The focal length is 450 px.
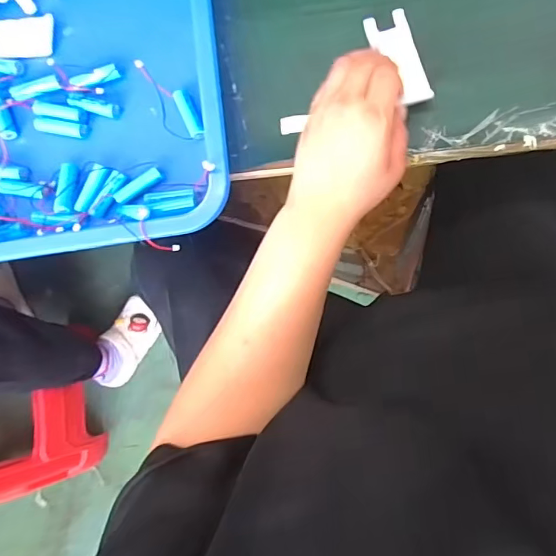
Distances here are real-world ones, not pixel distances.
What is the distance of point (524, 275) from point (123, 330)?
3.377 feet

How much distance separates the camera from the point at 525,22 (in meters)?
0.392

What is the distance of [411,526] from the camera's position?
214 millimetres

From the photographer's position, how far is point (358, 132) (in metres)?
0.339

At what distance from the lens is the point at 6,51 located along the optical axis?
507mm

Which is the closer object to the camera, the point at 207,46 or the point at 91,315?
the point at 207,46

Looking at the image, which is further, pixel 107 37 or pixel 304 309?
pixel 107 37

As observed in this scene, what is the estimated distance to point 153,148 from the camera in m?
0.470

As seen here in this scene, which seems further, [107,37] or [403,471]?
[107,37]

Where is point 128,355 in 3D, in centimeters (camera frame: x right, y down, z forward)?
(-35.2, 18.7, 126.0)

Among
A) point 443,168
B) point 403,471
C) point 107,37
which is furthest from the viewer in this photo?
point 443,168

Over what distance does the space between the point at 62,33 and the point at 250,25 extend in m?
0.191

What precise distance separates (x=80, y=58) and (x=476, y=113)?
1.313 feet

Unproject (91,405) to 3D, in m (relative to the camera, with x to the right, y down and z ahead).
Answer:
(-0.433, 0.306, 1.254)

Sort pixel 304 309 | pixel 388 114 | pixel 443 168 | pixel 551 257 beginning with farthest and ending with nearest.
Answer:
pixel 443 168 → pixel 551 257 → pixel 304 309 → pixel 388 114

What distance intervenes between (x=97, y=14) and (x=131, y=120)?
128mm

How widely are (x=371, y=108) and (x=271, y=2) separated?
209 mm

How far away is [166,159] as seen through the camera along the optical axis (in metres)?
0.466

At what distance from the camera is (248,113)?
1.505 feet

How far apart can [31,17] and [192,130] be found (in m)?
0.215

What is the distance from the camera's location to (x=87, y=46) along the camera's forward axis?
1.636 feet

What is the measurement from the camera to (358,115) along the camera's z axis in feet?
1.099

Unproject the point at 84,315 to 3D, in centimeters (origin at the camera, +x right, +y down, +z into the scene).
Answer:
(-46.7, 8.8, 129.2)
